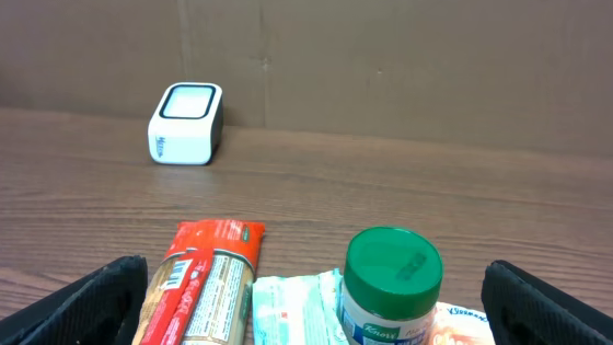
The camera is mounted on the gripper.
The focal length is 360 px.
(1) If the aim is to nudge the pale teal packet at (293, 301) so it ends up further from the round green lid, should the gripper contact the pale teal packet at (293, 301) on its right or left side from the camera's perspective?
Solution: right
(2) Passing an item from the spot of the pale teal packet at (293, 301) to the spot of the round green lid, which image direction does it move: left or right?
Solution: right
